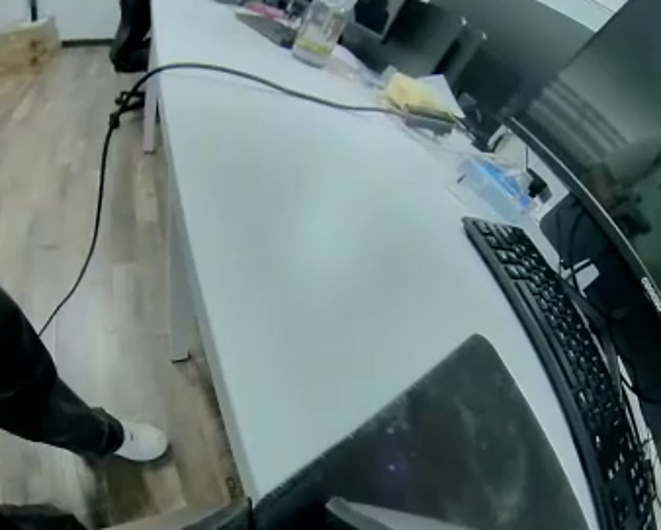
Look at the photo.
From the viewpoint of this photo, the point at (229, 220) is 16.9 cm away.
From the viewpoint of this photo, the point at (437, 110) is 53.7 cm away.
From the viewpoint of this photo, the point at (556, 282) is 30.1 cm away.
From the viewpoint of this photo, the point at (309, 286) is 16.0 cm away.
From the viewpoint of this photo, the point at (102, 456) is 44.8 cm away.
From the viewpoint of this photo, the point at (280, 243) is 17.3 cm away.
